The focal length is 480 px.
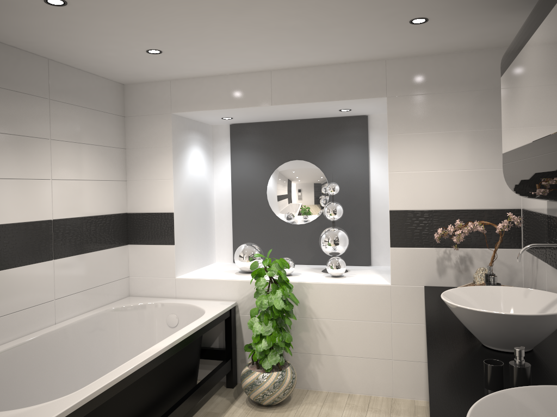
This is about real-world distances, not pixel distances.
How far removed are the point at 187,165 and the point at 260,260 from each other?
1.07 meters

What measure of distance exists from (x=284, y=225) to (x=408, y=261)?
145cm

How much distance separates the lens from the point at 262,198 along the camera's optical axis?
15.5ft

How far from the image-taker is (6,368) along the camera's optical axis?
2835mm

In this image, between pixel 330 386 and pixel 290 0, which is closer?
pixel 290 0

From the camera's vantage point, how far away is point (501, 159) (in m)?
3.36

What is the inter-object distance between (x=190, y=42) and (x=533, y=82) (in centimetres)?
205

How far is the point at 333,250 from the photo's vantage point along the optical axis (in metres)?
4.11

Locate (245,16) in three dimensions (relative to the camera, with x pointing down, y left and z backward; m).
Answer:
(-0.96, 0.18, -2.62)

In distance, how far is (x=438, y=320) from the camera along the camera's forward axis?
261cm

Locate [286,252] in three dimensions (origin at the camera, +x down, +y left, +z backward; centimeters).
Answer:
(58, -8, -466)

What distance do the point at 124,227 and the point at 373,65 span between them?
2.46m

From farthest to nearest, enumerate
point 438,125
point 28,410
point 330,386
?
point 330,386 > point 438,125 > point 28,410

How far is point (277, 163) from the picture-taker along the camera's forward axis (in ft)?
15.4

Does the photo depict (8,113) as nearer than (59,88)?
Yes

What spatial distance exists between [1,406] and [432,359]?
7.93ft

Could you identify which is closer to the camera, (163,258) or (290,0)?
(290,0)

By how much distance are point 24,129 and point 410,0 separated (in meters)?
2.48

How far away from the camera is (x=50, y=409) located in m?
2.03

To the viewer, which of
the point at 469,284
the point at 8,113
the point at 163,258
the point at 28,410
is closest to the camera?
the point at 28,410

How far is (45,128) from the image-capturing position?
3311mm

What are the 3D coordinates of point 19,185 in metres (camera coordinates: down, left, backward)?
(-0.05, 1.66, -3.08)

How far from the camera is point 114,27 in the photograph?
9.04 ft
